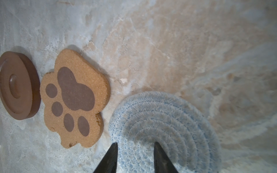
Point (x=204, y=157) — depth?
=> Around 88 millimetres.
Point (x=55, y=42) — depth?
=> Around 148 millimetres.
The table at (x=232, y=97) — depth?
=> Around 80 millimetres.
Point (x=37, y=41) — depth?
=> Around 161 millimetres.
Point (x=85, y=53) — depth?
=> Around 129 millimetres.
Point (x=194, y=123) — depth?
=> Around 89 millimetres.
